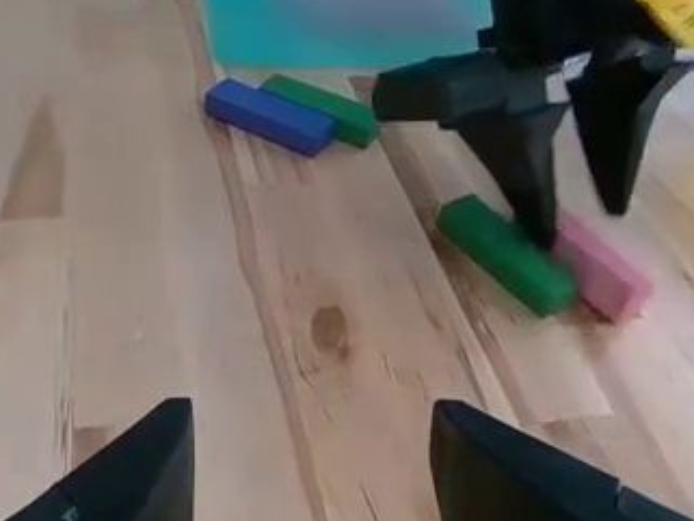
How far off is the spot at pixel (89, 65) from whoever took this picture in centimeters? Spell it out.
forty-five centimetres

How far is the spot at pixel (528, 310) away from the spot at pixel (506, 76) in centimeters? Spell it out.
eleven centimetres

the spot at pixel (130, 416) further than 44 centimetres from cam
no

